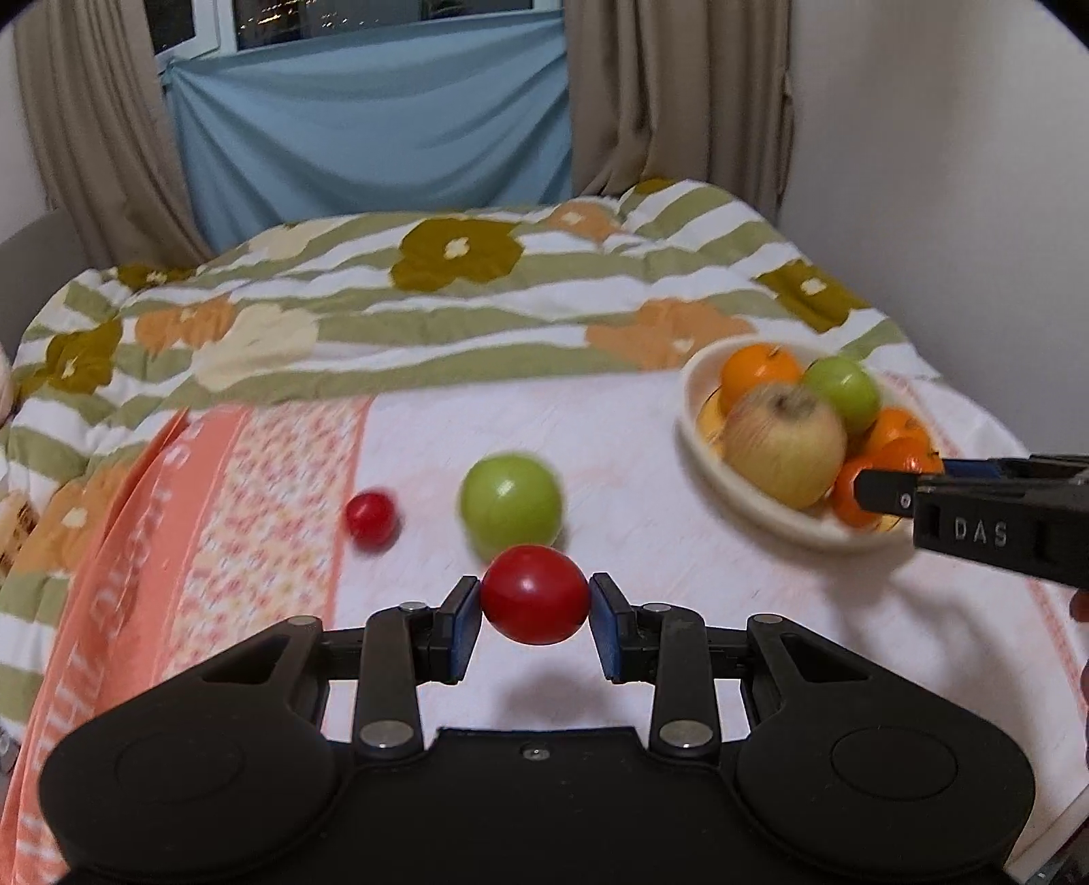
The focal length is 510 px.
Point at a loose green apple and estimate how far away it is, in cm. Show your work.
Position in the image: (511, 500)
Endpoints: (460, 517), (561, 489)
Size in the image = √((561 - 460)² + (517 - 489)²) = 105 px
Actual size ≈ 5.2 cm
Depth = focal length · actual size / size in the image = 510 · 5.2 / 105 = 25.3 cm
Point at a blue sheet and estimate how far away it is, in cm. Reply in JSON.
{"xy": [367, 135], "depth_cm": 115.3}
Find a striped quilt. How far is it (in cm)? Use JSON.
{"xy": [442, 286], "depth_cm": 85.2}
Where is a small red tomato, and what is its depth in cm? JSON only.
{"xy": [371, 515], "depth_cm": 26.5}
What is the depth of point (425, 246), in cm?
92.4
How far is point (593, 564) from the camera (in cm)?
26.7
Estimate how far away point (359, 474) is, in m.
0.318
